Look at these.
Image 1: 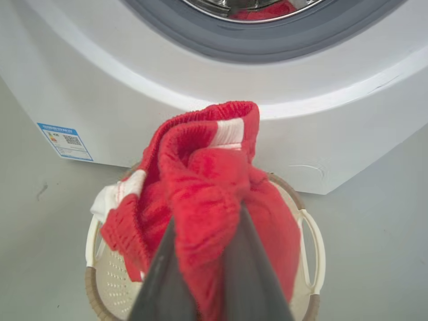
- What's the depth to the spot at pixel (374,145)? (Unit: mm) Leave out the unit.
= 360
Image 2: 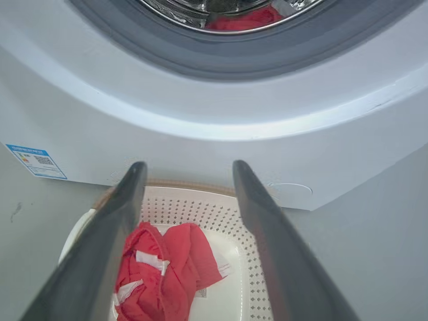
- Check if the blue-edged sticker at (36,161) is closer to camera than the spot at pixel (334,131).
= No
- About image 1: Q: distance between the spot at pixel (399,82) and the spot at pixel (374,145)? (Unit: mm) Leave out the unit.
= 133
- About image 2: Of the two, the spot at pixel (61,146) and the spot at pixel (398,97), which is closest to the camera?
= spot at pixel (398,97)
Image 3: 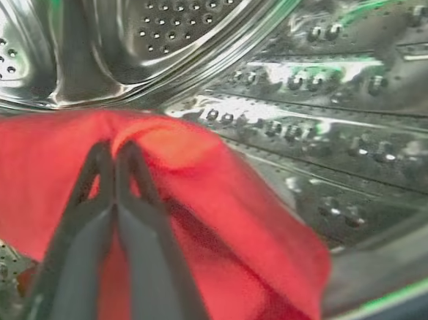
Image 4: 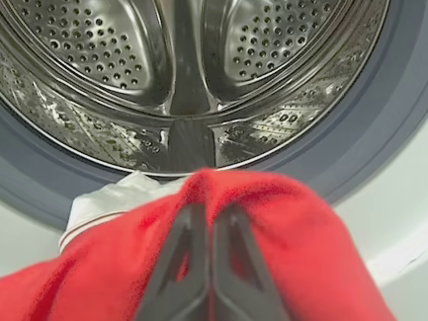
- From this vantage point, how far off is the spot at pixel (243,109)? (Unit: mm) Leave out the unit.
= 713
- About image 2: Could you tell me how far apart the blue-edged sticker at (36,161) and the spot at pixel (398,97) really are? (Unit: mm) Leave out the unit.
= 544
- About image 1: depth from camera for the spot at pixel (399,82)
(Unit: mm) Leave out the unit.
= 255
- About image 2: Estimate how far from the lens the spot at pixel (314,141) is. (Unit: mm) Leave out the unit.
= 301
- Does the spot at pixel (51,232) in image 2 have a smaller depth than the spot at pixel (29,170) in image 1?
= Yes
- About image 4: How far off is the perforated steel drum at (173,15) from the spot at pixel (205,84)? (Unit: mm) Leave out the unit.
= 111
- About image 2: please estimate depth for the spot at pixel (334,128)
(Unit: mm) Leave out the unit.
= 279
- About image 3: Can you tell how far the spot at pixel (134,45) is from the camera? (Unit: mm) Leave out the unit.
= 377
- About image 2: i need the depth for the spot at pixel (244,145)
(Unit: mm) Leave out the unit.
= 312
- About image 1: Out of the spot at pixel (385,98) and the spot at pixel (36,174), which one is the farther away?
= spot at pixel (36,174)
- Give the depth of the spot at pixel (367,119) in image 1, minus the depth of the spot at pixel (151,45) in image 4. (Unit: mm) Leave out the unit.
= -381
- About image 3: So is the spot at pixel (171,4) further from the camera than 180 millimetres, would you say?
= Yes
